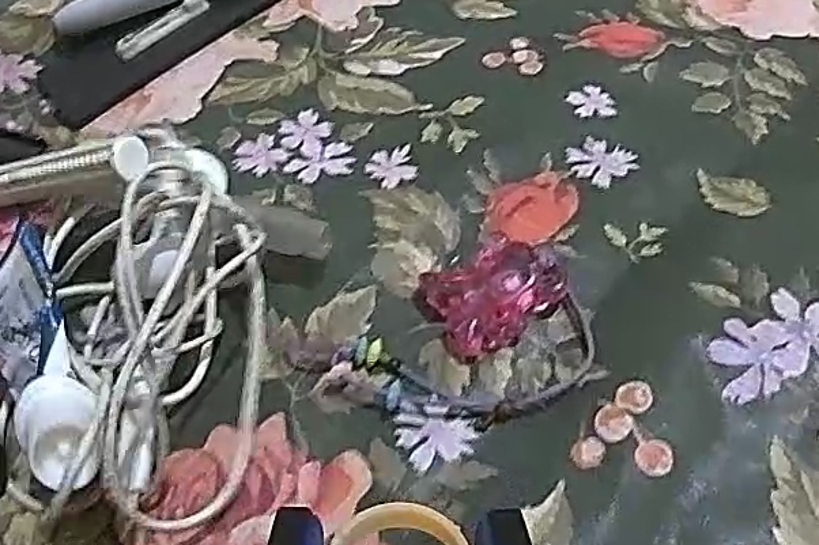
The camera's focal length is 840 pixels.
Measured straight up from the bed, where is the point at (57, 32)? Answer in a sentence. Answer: Relative to the bed, the height of the point at (57, 32) is 0.6 inches.
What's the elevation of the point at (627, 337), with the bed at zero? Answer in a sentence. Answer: The point at (627, 337) is 0.0 inches above the bed.
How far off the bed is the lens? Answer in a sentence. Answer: The camera is 5.4 inches above the bed.
